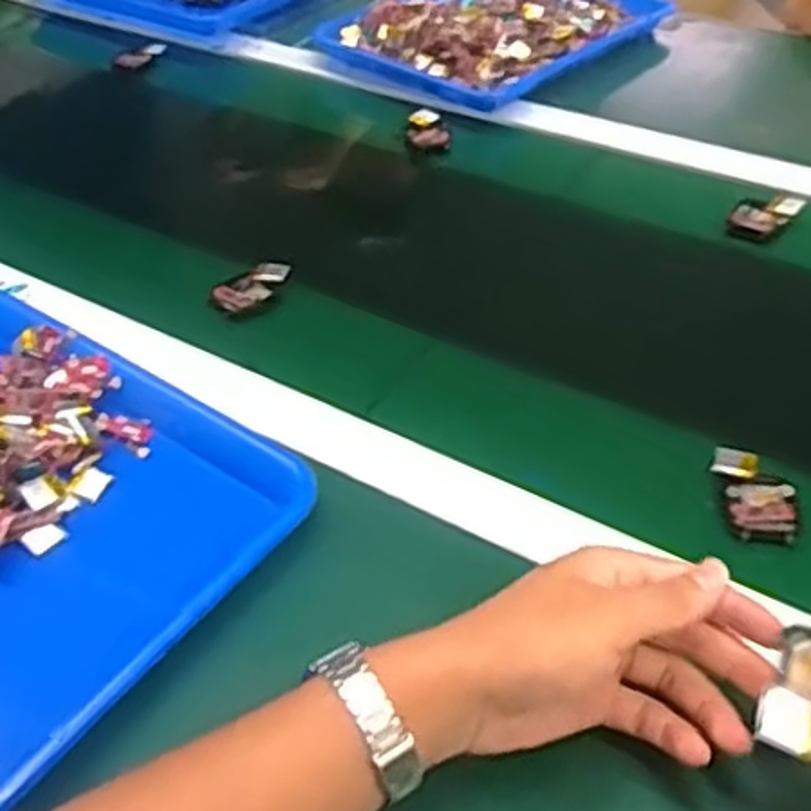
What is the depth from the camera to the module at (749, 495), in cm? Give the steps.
Edges: (749, 451), (749, 541)
Real size across the view ≈ 4.9 cm
Size in the image = 541 - 451 = 90 px
Focal length ≈ 1020 px
Distance from the camera = focal length * real size / size in the image = 1020 * 4.9 / 90 = 55.5 cm
